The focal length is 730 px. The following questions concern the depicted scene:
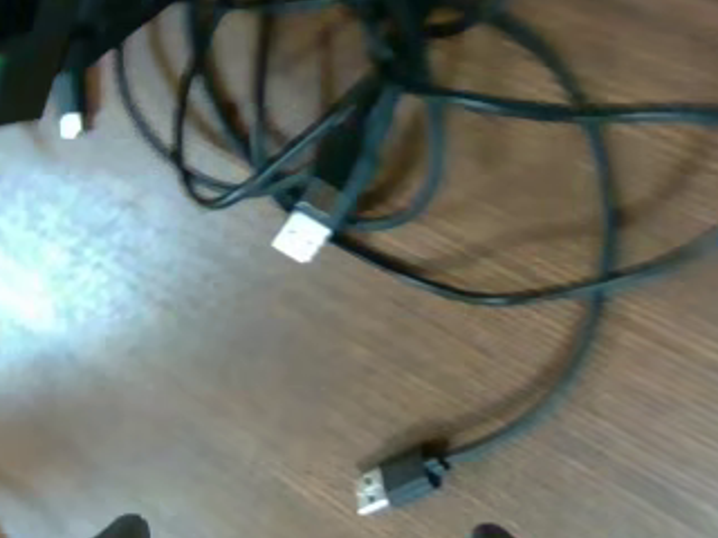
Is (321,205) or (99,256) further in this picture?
(99,256)

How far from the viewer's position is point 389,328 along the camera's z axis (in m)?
0.22

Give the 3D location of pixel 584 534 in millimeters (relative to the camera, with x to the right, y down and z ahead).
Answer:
(64, 76, 209)

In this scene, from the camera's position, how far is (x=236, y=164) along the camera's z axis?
0.24 meters

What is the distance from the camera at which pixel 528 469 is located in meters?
0.21

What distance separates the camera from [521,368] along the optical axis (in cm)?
20.9

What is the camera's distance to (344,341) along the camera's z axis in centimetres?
23.1

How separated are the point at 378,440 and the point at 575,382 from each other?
6.5 cm

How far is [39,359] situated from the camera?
0.29 metres

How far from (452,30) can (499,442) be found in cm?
11.8

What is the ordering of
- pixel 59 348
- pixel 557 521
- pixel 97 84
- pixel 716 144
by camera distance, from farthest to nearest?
pixel 59 348 > pixel 97 84 > pixel 557 521 > pixel 716 144

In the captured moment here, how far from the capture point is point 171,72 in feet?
0.79

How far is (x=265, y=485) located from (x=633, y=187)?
15.5 cm

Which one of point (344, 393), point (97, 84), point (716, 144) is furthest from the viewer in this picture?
point (97, 84)

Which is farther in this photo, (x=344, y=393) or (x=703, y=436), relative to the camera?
(x=344, y=393)

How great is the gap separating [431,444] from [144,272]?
0.12 metres

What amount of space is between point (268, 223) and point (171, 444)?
3.80 inches

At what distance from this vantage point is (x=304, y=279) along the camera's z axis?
0.23m

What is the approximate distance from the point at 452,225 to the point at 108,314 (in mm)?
139

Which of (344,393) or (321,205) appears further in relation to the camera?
(344,393)

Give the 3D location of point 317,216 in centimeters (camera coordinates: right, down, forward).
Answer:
(-1.3, -1.5, 21.5)

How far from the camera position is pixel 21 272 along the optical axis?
288mm

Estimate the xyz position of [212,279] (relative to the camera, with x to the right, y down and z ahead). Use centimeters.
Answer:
(-5.1, 0.4, 24.9)
